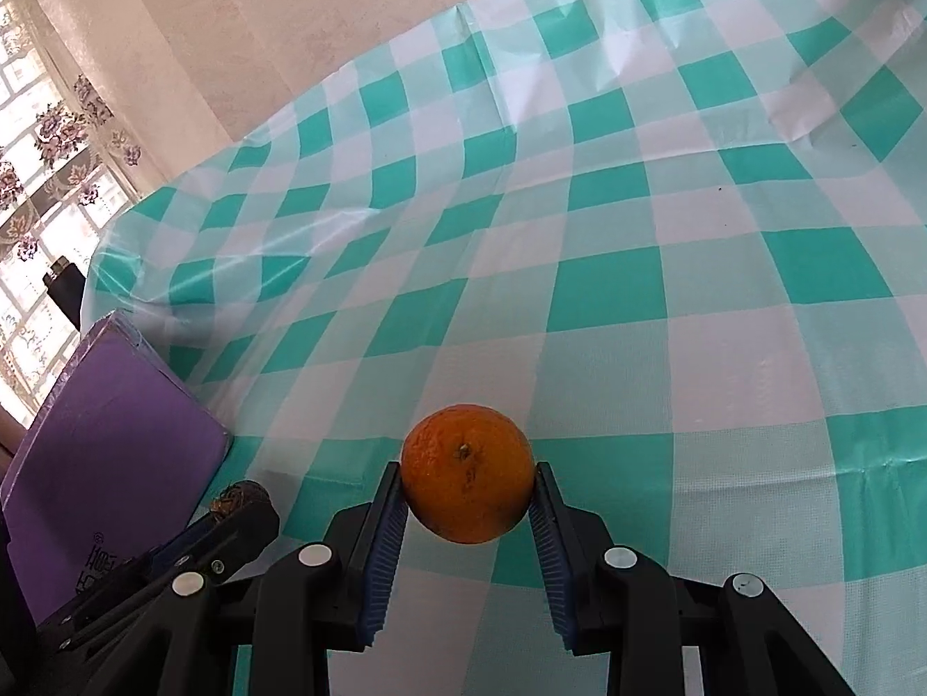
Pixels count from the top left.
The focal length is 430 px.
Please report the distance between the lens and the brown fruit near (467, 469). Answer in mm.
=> About 104 mm.
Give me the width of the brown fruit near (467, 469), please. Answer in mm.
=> About 35 mm.
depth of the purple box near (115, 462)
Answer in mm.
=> About 187 mm.
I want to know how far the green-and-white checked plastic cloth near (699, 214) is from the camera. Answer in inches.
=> About 8.2 in.
